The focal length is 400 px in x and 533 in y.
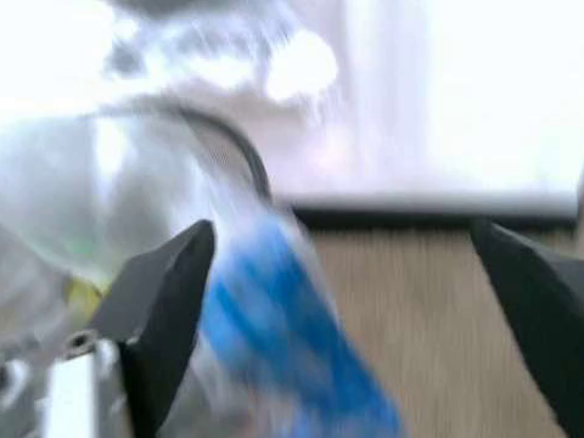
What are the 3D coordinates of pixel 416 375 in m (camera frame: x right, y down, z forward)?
(0.163, 0.153, 0.506)

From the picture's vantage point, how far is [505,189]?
0.58 meters

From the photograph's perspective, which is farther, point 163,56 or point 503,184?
point 503,184

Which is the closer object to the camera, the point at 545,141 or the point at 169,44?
the point at 169,44

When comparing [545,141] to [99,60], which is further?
[545,141]

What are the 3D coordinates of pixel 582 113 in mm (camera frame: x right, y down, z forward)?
(391, -106, 521)

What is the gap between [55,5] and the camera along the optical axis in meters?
0.43

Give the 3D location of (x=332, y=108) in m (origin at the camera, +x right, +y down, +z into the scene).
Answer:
(0.056, -0.112, 0.543)

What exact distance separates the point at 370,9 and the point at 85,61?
1.086 feet

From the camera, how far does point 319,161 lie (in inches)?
23.04

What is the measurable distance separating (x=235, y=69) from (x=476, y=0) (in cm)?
29.0

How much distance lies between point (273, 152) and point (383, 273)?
21.4 centimetres

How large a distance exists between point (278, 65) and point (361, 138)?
0.532 ft

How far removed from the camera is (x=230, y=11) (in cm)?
44.2

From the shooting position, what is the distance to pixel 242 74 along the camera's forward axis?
0.47 meters

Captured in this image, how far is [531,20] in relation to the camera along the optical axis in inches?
18.54

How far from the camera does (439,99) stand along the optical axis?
527mm

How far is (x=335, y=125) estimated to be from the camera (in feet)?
1.82

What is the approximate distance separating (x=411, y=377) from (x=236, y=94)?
0.36 m

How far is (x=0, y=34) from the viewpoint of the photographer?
20.79 inches

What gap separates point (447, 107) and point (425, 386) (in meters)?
0.28
